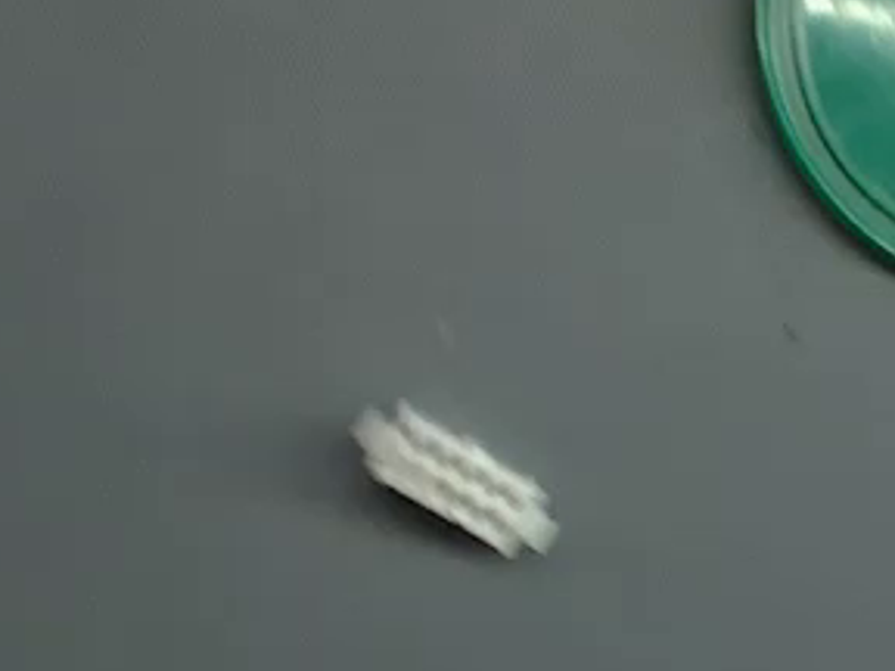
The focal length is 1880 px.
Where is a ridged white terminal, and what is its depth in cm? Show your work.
Pixel: (455, 483)
Endpoints: (356, 420), (554, 535)
Size in pixels = sqrt((554 - 356)^2 + (535 - 420)^2) = 229 px
Physical size ≈ 3.6 cm
Depth = focal length * physical size / size in pixels = 1880 * 3.6 / 229 = 29.6 cm
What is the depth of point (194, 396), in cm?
29.0
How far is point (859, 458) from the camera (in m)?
0.304
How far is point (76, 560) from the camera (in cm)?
28.8
